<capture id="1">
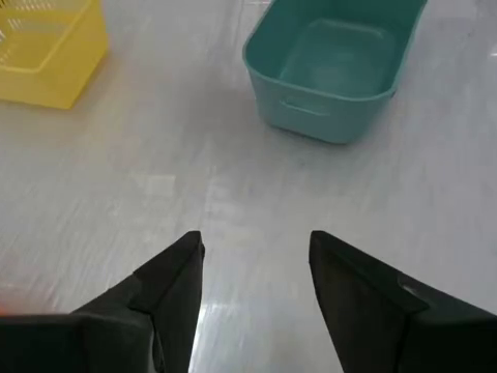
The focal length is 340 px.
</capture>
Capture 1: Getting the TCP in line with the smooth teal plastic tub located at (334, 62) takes 3.3 in to the right and 2.4 in up.
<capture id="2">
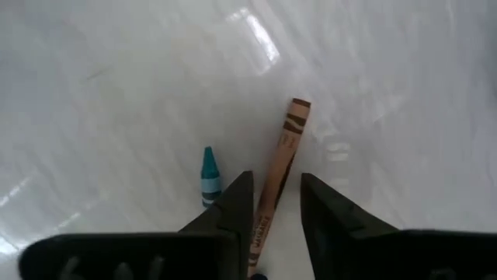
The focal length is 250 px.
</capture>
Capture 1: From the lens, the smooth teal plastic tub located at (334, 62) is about 11.4 in away.
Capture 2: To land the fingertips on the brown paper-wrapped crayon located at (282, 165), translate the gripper 0.0 in to the right, 0.6 in up and 0.5 in back.
